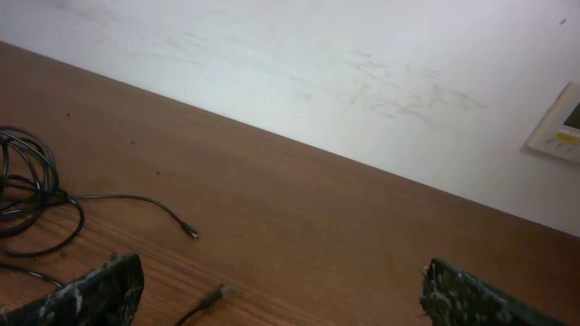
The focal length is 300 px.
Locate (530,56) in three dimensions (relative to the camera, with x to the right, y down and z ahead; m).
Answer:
(0.408, -0.177, 0.488)

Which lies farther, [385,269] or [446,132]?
[446,132]

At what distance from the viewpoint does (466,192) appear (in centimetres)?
60.8

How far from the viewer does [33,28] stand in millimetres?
672

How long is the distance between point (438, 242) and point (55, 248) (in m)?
0.482

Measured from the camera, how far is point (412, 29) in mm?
510

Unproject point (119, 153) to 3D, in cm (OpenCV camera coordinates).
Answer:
(-24.8, -1.3, 43.1)

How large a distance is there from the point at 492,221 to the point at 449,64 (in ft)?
1.006

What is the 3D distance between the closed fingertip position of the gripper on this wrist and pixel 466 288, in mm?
50

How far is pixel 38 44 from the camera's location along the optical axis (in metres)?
0.688

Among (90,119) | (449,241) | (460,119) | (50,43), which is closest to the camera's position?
(449,241)

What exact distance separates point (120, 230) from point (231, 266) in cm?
12.4

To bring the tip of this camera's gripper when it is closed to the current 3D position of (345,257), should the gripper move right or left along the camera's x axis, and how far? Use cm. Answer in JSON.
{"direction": "right", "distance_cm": 7.3}

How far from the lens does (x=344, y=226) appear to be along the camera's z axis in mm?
419

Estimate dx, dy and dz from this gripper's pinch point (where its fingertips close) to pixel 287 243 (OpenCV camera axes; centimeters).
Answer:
(0.1, 6.5, 26.7)

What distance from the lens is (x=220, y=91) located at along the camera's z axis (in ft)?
2.088

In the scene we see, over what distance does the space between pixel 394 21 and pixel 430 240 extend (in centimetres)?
37.4

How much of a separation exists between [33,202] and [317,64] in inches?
18.86

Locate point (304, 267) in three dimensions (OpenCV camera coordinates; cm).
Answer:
(1.9, 11.9, 33.3)

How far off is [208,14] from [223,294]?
1.710 ft

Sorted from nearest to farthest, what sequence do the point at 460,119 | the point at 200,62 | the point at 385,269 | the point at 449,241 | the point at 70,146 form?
1. the point at 385,269
2. the point at 70,146
3. the point at 449,241
4. the point at 460,119
5. the point at 200,62

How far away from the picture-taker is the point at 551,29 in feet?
1.536

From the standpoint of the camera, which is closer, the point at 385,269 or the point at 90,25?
the point at 385,269

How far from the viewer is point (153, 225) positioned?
330 millimetres

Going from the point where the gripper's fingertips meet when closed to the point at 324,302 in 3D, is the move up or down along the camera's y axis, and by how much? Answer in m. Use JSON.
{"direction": "down", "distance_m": 0.109}

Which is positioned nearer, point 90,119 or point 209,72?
point 90,119

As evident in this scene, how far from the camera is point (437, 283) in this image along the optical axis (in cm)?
8.8
